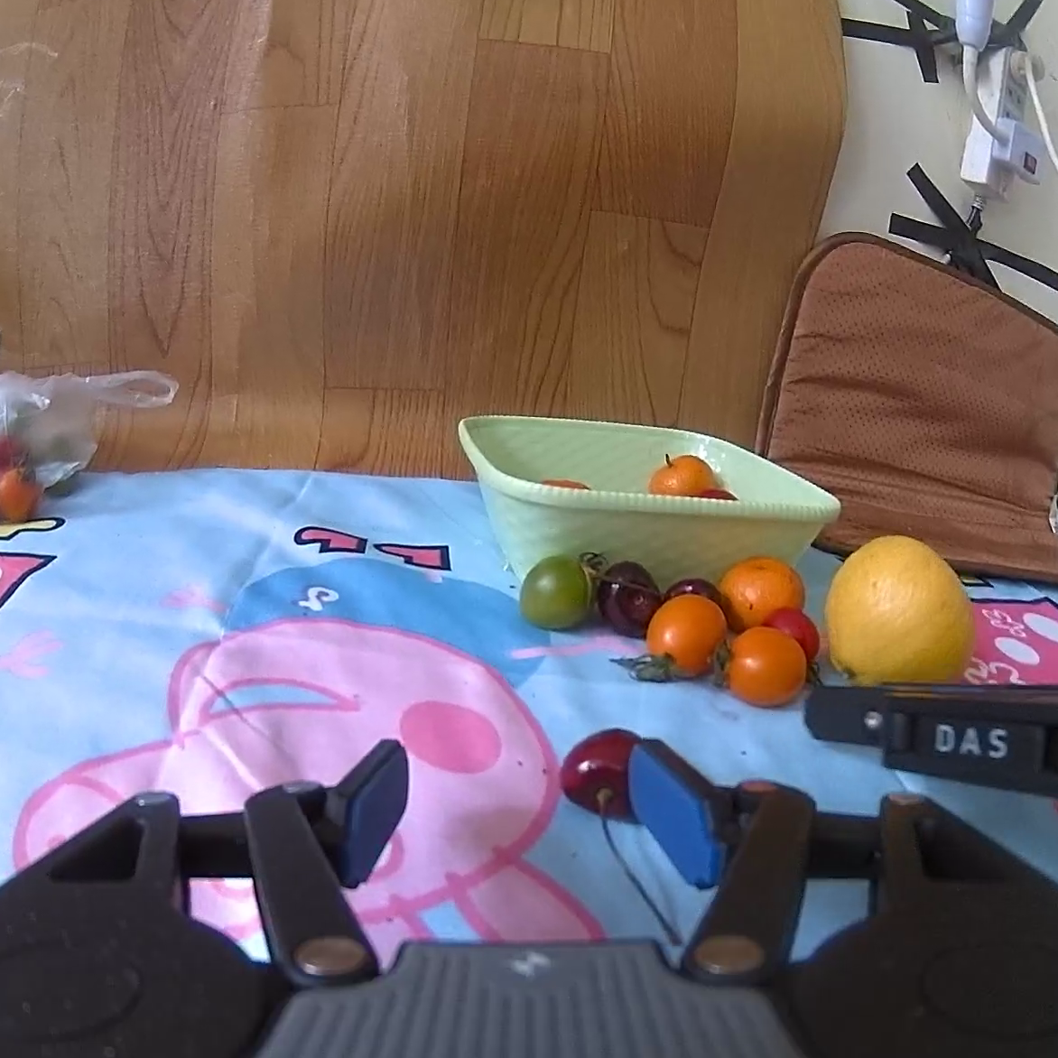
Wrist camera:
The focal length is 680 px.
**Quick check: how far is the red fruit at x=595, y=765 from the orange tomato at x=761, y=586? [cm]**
13.4 cm

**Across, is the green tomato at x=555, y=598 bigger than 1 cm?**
yes

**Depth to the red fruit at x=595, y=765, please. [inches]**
7.0 in

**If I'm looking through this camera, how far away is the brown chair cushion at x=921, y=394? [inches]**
19.0 in

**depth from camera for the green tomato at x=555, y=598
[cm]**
26.5 cm

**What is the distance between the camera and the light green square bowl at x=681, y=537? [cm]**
27.9 cm

